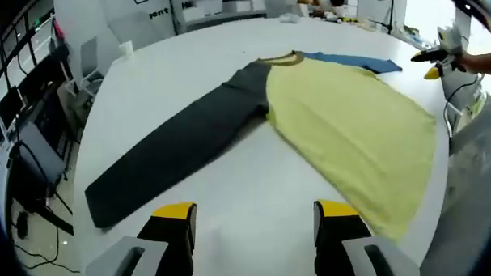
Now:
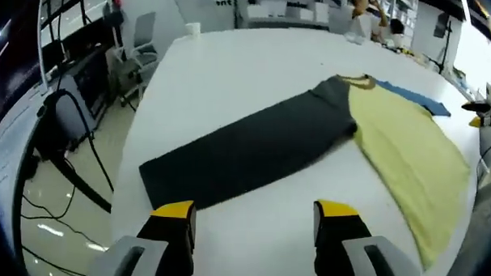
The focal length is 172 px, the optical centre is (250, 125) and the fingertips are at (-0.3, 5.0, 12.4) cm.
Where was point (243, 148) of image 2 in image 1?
[158, 154]
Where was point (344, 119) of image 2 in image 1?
[255, 103]
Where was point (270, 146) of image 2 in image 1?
[180, 148]
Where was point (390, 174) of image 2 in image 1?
[313, 150]
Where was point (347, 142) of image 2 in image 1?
[261, 125]
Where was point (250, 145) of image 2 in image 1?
[163, 150]
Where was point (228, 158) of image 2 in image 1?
[147, 166]
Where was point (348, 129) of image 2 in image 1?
[254, 112]
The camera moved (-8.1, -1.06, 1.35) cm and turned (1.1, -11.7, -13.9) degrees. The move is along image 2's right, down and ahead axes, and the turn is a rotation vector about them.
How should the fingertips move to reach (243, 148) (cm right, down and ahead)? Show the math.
Match in image 1: (158, 154)
Lens distortion: too large to triangulate
Estimated depth ~ 21.7 cm
Right of the camera = (x - centre x) * depth / focal length = (243 - 250) * 21.7 / 172 = -0.9 cm
Down from the camera = (y - centre y) * depth / focal length = (148 - 125) * 21.7 / 172 = 2.9 cm
From the fingertips = (right, down, depth) - fingertips = (-0.9, 2.9, 21.7) - (-0.3, 5.0, 12.4) = (-0.6, -2.1, 9.3) cm
Between the fingers? no
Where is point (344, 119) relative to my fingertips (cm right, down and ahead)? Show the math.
Match in image 1: (255, 103)
Lens distortion: too large to triangulate
Estimated depth ~ 24.1 cm
Right of the camera ~ 14.7 cm
Down from the camera ~ -1.0 cm
From the fingertips = (right, down, depth) - fingertips = (14.7, -1.0, 24.1) - (-0.3, 5.0, 12.4) = (15.0, -6.0, 11.7) cm
Between the fingers? no
